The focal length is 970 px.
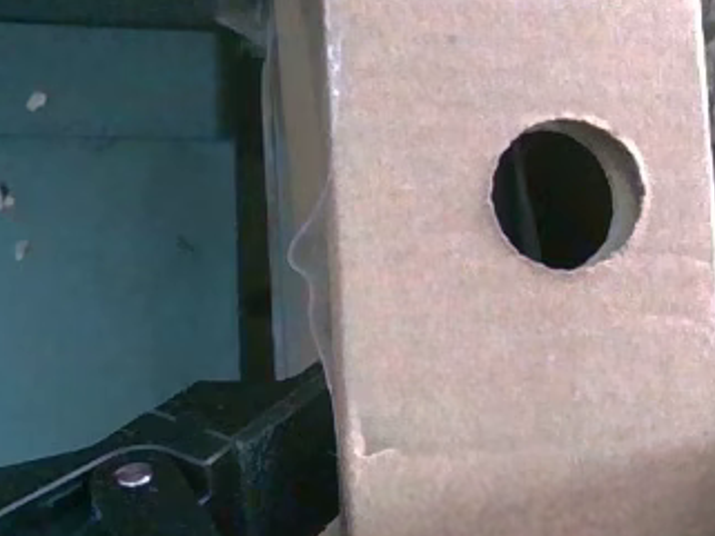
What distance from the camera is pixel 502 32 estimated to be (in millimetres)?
122

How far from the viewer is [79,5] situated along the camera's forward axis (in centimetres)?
33.3

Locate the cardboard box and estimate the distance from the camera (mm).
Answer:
(520, 425), 119 mm

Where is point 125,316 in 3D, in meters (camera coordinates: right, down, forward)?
(-0.086, 0.019, 0.378)

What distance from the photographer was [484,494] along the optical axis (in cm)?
11.9

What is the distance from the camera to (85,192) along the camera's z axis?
37.2 centimetres

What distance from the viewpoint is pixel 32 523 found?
10.8cm

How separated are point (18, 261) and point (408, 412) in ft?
0.93

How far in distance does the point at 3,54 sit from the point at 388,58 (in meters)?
0.27

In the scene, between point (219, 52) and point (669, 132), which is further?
point (219, 52)

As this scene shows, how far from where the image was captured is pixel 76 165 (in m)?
0.37

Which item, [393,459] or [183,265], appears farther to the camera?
[183,265]

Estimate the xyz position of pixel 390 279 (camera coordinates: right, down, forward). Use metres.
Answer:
(0.004, 0.001, 0.120)

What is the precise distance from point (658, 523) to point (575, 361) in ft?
0.08

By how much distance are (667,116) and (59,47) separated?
280 mm

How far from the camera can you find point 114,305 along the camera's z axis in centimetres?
37.7

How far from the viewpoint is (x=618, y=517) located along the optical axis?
11.9 cm
